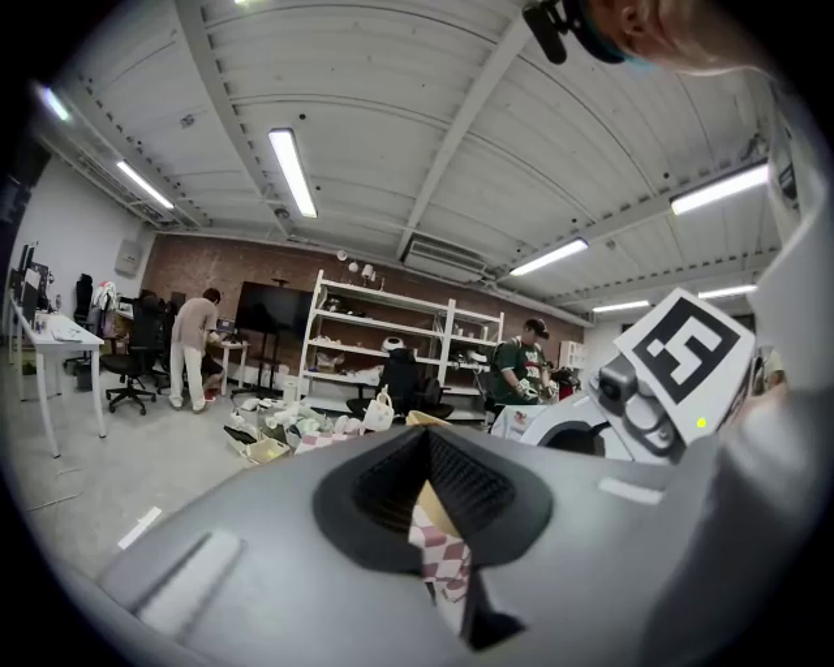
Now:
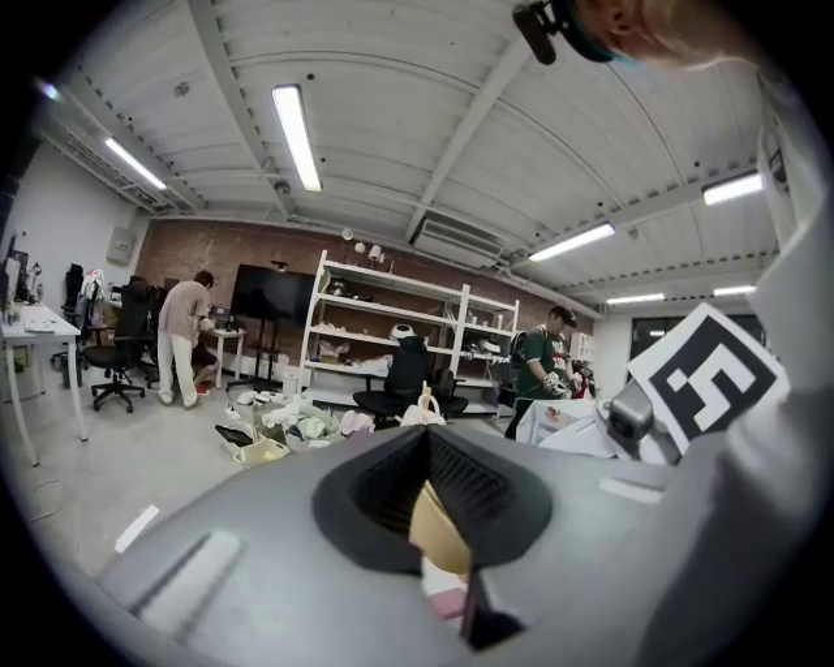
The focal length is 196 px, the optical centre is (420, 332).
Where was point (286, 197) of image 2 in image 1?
[285, 220]
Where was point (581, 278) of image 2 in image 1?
[566, 288]
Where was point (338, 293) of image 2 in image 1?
[333, 309]
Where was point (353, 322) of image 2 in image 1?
[348, 335]
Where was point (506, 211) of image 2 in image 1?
[486, 231]
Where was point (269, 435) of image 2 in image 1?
[271, 435]
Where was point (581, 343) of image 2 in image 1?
[571, 351]
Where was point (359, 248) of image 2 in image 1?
[352, 267]
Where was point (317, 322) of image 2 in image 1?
[315, 335]
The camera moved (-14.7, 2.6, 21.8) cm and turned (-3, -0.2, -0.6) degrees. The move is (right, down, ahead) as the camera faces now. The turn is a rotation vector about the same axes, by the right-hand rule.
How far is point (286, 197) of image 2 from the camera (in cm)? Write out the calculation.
Match in image 1: (285, 220)
Lens distortion: too large to triangulate
Depth ~ 214.8 cm
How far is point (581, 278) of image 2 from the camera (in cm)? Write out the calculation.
Match in image 1: (566, 288)
Lens distortion: too large to triangulate
Depth ~ 320.3 cm
